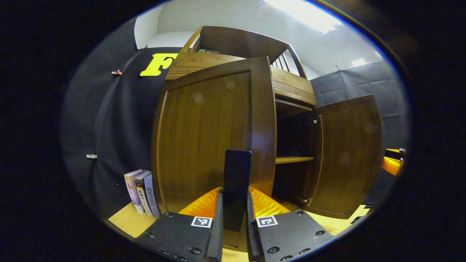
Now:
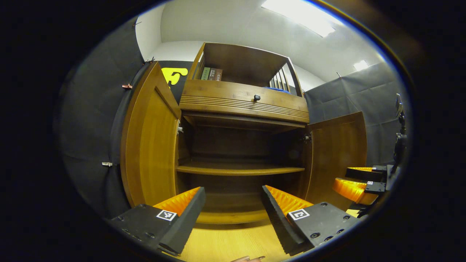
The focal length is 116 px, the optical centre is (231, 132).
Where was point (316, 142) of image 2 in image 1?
[326, 127]
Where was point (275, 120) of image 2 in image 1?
[281, 99]
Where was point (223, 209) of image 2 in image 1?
hidden
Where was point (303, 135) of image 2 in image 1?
[311, 119]
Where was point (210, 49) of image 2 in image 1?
[207, 31]
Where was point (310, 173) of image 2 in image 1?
[321, 162]
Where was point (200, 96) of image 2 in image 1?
[193, 67]
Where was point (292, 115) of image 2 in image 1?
[299, 95]
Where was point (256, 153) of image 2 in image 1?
hidden
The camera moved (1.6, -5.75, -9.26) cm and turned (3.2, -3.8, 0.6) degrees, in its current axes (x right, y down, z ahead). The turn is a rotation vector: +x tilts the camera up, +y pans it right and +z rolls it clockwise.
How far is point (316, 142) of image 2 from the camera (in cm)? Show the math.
In image 1: (326, 127)
Lens distortion: too large to triangulate
Estimated depth ≈ 39.8 cm
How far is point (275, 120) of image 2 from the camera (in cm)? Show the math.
In image 1: (281, 99)
Lens distortion: too large to triangulate
Estimated depth ≈ 45.2 cm
